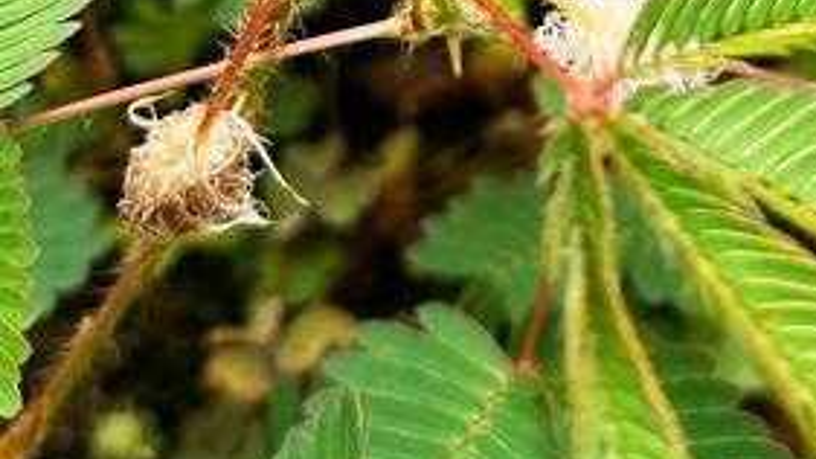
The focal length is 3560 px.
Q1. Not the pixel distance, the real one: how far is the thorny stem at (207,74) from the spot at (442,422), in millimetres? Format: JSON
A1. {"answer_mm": 36}

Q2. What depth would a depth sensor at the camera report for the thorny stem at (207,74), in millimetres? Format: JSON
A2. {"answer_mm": 294}

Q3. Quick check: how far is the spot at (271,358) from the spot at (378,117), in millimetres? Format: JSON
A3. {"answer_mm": 39}

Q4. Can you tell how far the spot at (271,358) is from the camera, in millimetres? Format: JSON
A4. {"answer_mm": 377}

